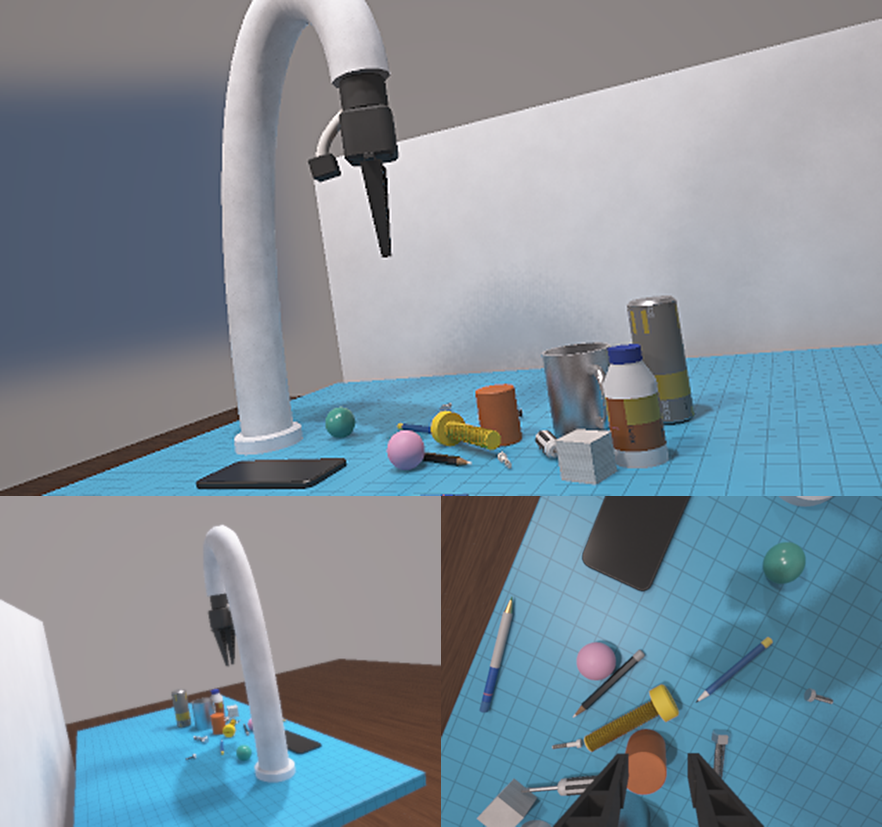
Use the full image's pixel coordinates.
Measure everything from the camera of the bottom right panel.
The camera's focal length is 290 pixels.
depth from camera for the bolt at x=635, y=718
30.9 cm or so.
Camera-to-ball at x=596, y=661 range?
About 28.7 cm from the camera.
Along the viewing direction, how far away is the surface at x=681, y=779?
Around 35.0 cm.
